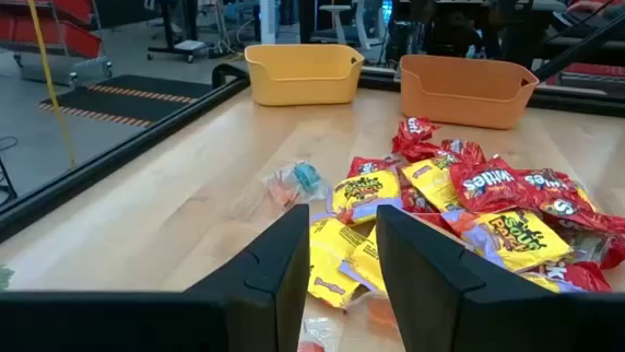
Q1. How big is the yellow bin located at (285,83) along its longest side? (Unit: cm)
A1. 18.7 centimetres

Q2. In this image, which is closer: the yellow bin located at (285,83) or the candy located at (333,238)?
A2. The candy

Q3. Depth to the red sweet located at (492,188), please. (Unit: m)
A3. 0.313 metres

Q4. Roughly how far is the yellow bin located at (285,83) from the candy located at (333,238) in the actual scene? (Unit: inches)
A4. 13.9 inches

